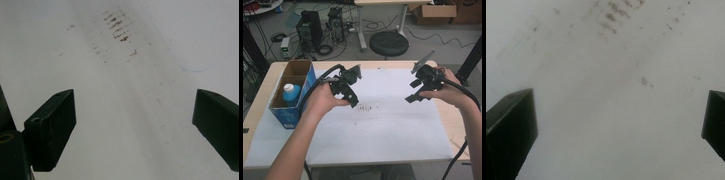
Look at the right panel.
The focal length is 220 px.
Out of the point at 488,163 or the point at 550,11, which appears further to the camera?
the point at 550,11

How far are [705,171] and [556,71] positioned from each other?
209mm

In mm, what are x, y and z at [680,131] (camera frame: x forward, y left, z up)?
(250, -86, -48)

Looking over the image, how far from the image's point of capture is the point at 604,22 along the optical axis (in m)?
0.241

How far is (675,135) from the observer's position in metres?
0.250

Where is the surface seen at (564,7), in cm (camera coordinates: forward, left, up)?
(24.0, 4.6, 9.1)

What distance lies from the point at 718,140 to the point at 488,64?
24.6cm

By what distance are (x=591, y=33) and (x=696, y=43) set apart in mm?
117

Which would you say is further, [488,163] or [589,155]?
[589,155]

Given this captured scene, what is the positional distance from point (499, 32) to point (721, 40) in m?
0.248

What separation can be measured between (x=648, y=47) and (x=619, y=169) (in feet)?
0.474

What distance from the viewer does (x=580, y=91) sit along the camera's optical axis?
0.248 m

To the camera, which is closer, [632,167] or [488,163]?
[488,163]

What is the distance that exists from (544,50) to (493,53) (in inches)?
2.37

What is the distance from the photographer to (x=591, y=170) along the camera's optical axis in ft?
0.839

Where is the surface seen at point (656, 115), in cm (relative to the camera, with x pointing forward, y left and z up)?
(24.8, -5.8, -2.9)

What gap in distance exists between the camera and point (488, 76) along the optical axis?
24.9cm

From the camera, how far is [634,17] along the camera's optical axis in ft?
0.786

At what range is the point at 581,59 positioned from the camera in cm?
24.5

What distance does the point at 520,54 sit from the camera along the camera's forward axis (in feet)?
0.806

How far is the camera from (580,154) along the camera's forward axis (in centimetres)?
25.4
